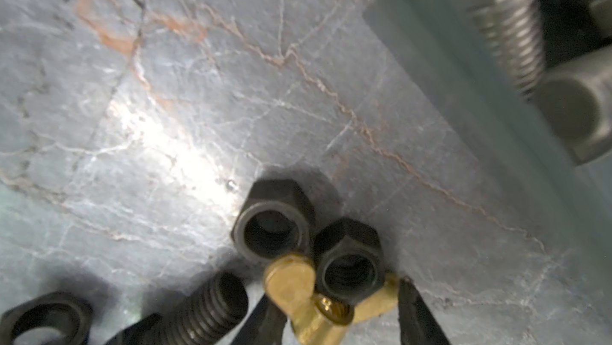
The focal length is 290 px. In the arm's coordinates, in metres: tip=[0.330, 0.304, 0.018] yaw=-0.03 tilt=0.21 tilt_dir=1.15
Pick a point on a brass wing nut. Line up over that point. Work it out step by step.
Brass wing nut: at (324, 312)
Spot straight below the gripper: (348, 307)
Gap right in the image ~ -0.008 m
Gap up in the image ~ 0.005 m
Image right, in the arm's axes = (cos(yaw), sin(yaw)) = (cos(-0.03), sin(-0.03)) = (1.000, -0.030)
Image up, in the arm's axes = (-sin(yaw), cos(yaw)) = (0.030, 1.000)
Move = gap right * image right + gap up * image up = -0.008 * (1.000, -0.030) + 0.005 * (0.030, 1.000) = (-0.008, 0.005) m
Goal = tip + move = (0.330, 0.304) + (-0.008, 0.005) = (0.322, 0.309) m
Length of the move = sqrt((-0.008)**2 + 0.005**2) = 0.009 m
Lined up already (within 0.02 m)? 0.009 < 0.02, so yes
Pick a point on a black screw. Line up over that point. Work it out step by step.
Black screw: at (180, 330)
Spot straight below the gripper: (348, 307)
Gap right in the image ~ -0.050 m
Gap up in the image ~ 0.002 m
Image right, in the arm's axes = (cos(yaw), sin(yaw)) = (cos(-0.03), sin(-0.03)) = (1.000, -0.030)
Image up, in the arm's axes = (-sin(yaw), cos(yaw)) = (0.030, 1.000)
Move = gap right * image right + gap up * image up = -0.050 * (1.000, -0.030) + 0.002 * (0.030, 1.000) = (-0.050, 0.004) m
Goal = tip + move = (0.330, 0.304) + (-0.050, 0.004) = (0.280, 0.308) m
Length of the move = sqrt((-0.050)**2 + 0.004**2) = 0.050 m
Lined up already (within 0.02 m)? 0.050 >= 0.02, so no
